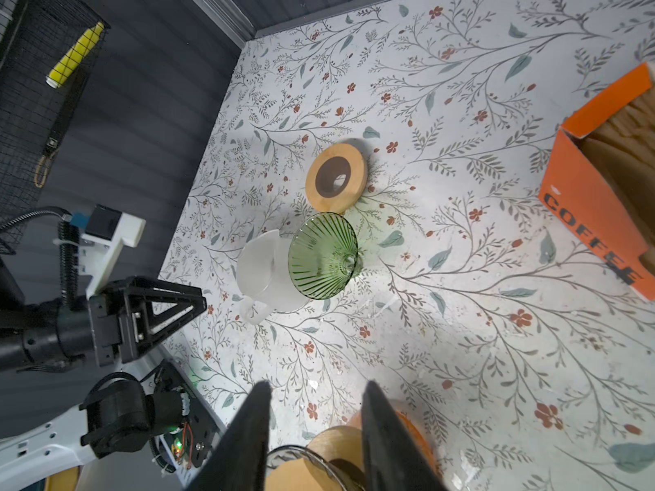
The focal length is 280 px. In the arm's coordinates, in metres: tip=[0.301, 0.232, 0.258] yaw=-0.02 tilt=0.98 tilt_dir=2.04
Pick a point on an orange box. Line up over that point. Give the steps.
Orange box: pixel (601, 221)
Going straight down, the gripper lands at: (449, 363)
Gap right in the image ~ 0.129 m
Gap up in the image ~ 0.094 m
Image right, in the arm's axes = (cos(yaw), sin(yaw)) = (cos(-0.02), sin(-0.02)) = (1.000, -0.020)
Image up, in the arm's axes = (-sin(yaw), cos(yaw)) = (0.020, 1.000)
Move = gap right * image right + gap up * image up = 0.129 * (1.000, -0.020) + 0.094 * (0.020, 1.000) = (0.131, 0.091) m
Goal = tip + move = (0.301, 0.232) + (0.131, 0.091) = (0.432, 0.323) m
Distance to move = sqrt(0.131**2 + 0.091**2) = 0.160 m
Lined up before the move (within 0.02 m)? 0.160 >= 0.02, so no
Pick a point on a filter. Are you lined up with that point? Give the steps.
Filter: pixel (299, 471)
Going straight down, the gripper lands at: (449, 363)
Gap right in the image ~ -0.074 m
Gap up in the image ~ -0.057 m
Image right, in the arm's axes = (cos(yaw), sin(yaw)) = (cos(-0.02), sin(-0.02)) = (1.000, -0.020)
Image up, in the arm's axes = (-sin(yaw), cos(yaw)) = (0.020, 1.000)
Move = gap right * image right + gap up * image up = -0.074 * (1.000, -0.020) + (-0.057) * (0.020, 1.000) = (-0.075, -0.056) m
Goal = tip + move = (0.301, 0.232) + (-0.075, -0.056) = (0.226, 0.176) m
Distance to move = sqrt((-0.075)**2 + (-0.056)**2) = 0.094 m
Lined up (within 0.02 m)? 0.094 >= 0.02, so no
